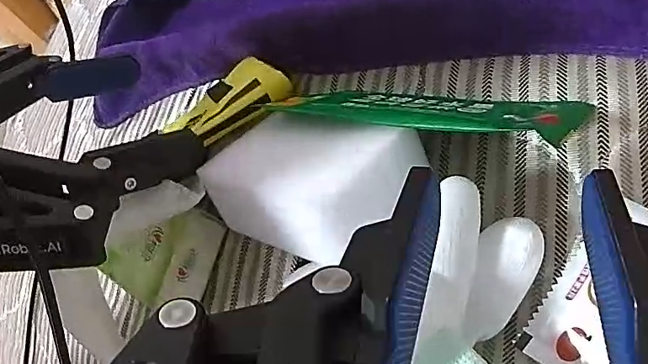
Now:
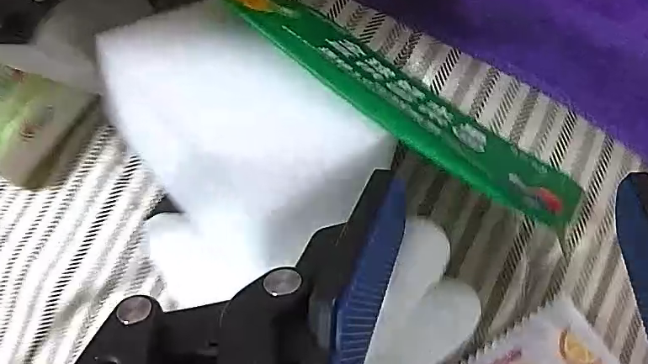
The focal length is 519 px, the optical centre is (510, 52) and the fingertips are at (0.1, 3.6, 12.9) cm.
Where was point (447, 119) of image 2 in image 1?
[455, 106]
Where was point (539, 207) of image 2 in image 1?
[535, 125]
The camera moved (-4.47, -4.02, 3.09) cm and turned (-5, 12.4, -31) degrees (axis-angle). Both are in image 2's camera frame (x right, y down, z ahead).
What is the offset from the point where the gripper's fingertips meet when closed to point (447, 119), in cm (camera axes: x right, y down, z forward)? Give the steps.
In image 1: (455, 106)
Lens distortion: small
Corrected for the turn = (455, 106) rotated by (5, -12.4, 31) degrees = (334, -4)
Parallax in y = -4 - 119 = -123 px
Pixels from centre = -4 - 52 = -56 px
Depth = (focal length × move down - pixels from centre × move ahead) / parallax = (519 × (-4.02) - (-56) × 3.09) / (-123) = (-2086.38 - (-173.04)) / (-123) = -1913.34 / (-123) = 15.6 cm
Right of the camera = (x - centre x) × depth / focal length = (447 - 510) × 15.6 / 519 = -1.9 cm
Down from the camera = (y - centre y) × depth / focal length = (119 - 52) × 15.6 / 519 = 2.0 cm
From the fingertips = (right, down, depth) - fingertips = (-1.9, 2.0, 15.6) - (0.1, 3.6, 12.9) = (-2.0, -1.6, 2.7) cm
Is that point where the fingertips would close? no
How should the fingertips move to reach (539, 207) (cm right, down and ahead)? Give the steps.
In image 1: (535, 125)
Lens distortion: small
Corrected for the turn = (535, 125) rotated by (5, -12.4, 31) degrees = (398, 55)
Parallax in y = 55 - 207 = -152 px
Pixels from centre = 55 - 52 = 3 px
Depth = (focal length × move down - pixels from centre × move ahead) / parallax = (519 × (-4.02) - 3 × 3.09) / (-152) = (-2086.38 - 9.27) / (-152) = -2095.65 / (-152) = 13.8 cm
Right of the camera ≈ 0.8 cm
Down from the camera ≈ 4.3 cm
From the fingertips = (right, down, depth) - fingertips = (0.8, 4.3, 13.8) - (0.1, 3.6, 12.9) = (0.7, 0.7, 0.9) cm
Is that point where the fingertips would close? maybe
